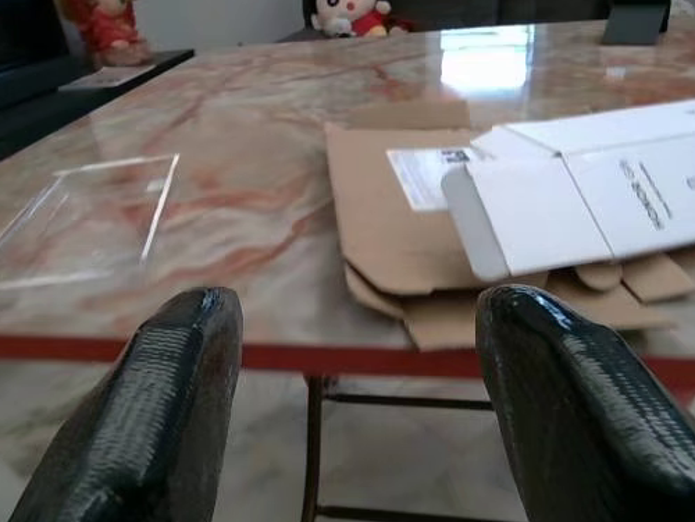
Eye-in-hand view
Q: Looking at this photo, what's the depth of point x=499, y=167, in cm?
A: It's 26.3 centimeters away.
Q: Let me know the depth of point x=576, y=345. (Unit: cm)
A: I'd say 7.2 centimeters.
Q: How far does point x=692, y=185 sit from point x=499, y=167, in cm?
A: About 10.4 centimeters apart.
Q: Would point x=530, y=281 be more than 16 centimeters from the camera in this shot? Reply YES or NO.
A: YES
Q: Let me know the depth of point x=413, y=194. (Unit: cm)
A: Around 33.4 centimeters.
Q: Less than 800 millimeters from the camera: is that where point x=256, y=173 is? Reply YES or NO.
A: YES
